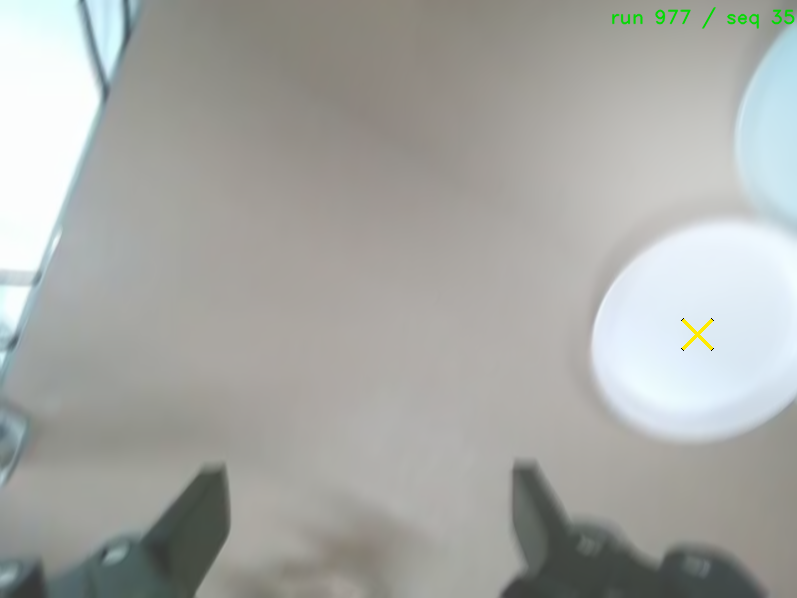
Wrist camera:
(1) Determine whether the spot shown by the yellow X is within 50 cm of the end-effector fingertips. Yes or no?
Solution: yes
